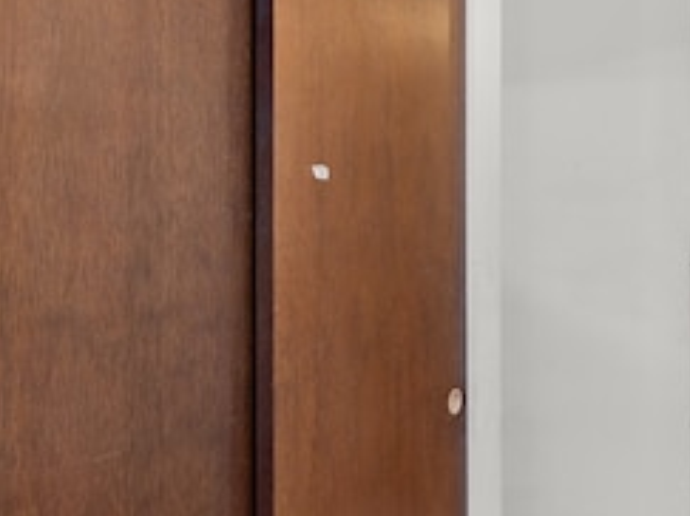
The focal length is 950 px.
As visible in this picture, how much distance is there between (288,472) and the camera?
1.59 metres

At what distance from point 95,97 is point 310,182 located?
390 millimetres

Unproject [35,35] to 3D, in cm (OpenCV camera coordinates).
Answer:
(-36, -27, 126)

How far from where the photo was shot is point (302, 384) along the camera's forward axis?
161 centimetres

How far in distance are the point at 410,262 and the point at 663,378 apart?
1759mm

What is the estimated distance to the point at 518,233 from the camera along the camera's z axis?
3.55m

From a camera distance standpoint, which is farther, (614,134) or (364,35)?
(614,134)

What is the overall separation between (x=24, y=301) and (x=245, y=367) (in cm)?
41

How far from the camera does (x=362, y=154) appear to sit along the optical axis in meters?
1.71

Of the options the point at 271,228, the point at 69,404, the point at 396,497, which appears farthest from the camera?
the point at 396,497

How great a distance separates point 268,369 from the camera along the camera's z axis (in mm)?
1559

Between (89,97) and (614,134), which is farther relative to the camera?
(614,134)

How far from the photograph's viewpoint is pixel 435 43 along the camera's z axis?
1.90m

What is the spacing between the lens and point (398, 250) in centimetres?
182

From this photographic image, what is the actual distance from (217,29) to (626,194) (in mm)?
2164

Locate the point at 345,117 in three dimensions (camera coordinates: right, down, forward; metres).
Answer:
(0.01, -0.24, 1.67)

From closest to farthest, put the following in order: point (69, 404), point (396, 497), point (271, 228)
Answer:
1. point (69, 404)
2. point (271, 228)
3. point (396, 497)

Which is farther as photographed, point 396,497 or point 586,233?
point 586,233

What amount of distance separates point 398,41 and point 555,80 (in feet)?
5.87

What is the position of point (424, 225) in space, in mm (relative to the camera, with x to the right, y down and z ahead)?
(161, -65, 1890)

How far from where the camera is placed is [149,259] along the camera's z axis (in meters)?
1.41

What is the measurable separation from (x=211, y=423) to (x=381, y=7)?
787 mm

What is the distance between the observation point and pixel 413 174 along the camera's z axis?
185 centimetres
